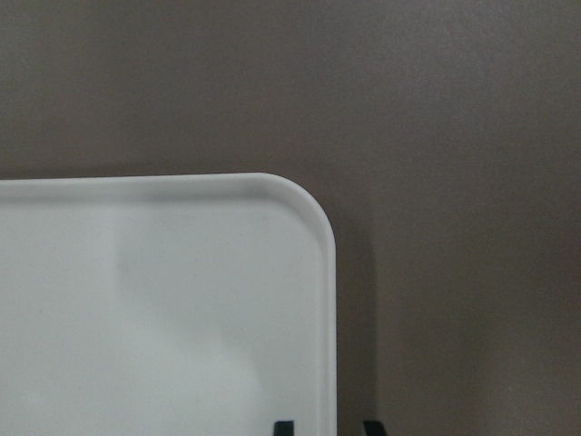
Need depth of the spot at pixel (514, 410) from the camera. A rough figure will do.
17 centimeters
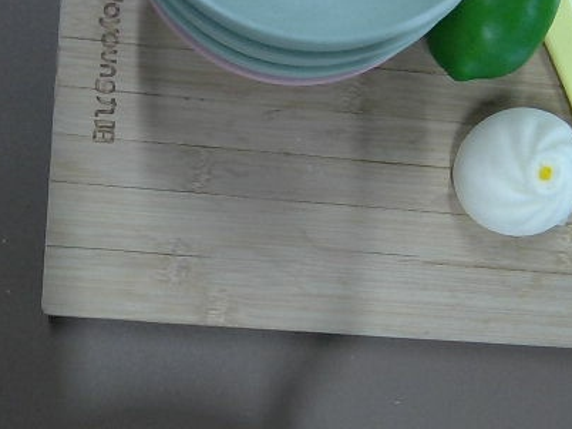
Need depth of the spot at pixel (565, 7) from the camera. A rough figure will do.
33 centimeters
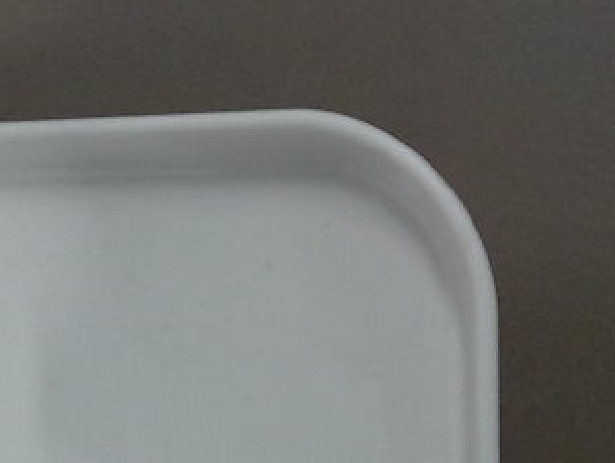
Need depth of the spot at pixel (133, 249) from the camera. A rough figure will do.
21 centimeters
